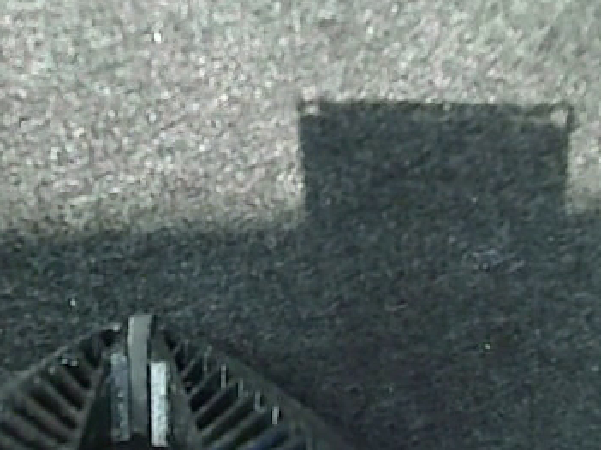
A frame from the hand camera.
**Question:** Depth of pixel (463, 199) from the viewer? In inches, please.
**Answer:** Looks like 5.5 inches.

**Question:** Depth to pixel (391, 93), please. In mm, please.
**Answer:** Pixel (391, 93) sits about 134 millimeters away.

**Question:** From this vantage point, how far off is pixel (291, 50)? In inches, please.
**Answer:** 5.1 inches from the camera.

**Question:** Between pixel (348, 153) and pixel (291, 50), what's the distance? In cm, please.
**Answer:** Straight line: 2.0 centimeters.

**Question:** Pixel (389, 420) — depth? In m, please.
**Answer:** 0.147 meters from the camera.

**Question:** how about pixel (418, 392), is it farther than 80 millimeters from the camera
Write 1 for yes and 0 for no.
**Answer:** 1

